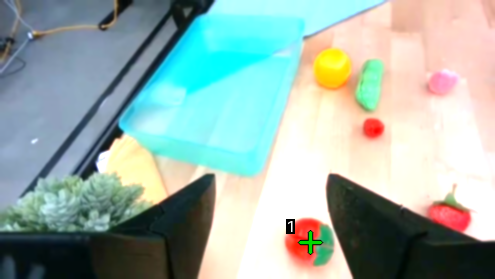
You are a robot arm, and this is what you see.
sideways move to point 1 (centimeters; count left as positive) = -4.5
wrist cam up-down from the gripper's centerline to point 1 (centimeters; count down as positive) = 10.7
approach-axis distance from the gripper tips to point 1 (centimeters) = 8.5
